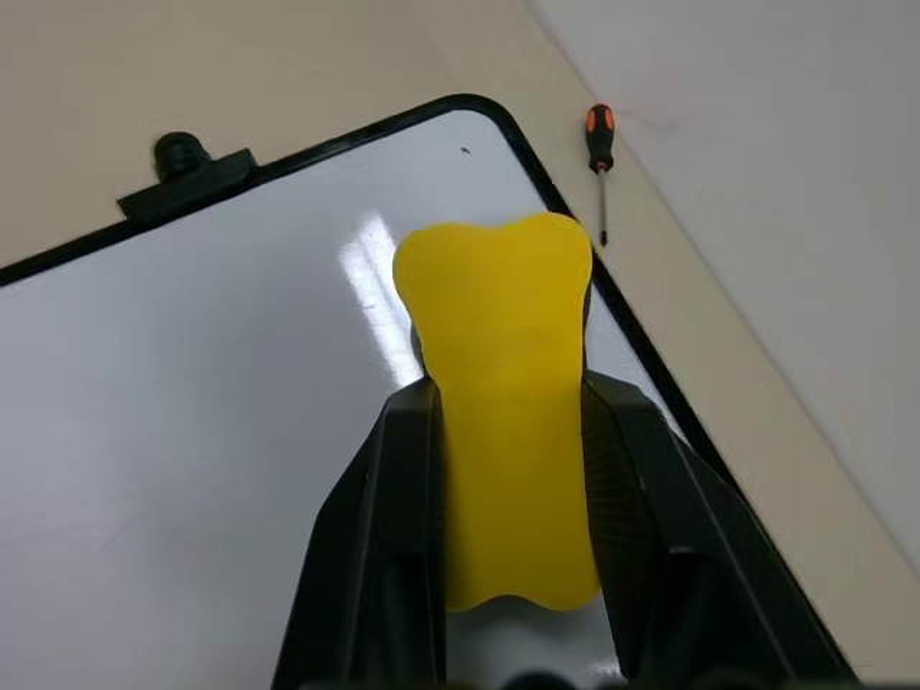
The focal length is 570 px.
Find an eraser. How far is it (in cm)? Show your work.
Location: (503, 388)
Edge pixels: (491, 226), (500, 595)
Apparent size = sqrt((500 - 491)^2 + (595 - 226)^2) = 369 px
Physical size ≈ 6.1 cm
Depth = focal length * physical size / apparent size = 570 * 6.1 / 369 = 9.4 cm
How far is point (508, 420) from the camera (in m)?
0.092
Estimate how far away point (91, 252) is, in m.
0.127
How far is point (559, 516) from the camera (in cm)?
9.0
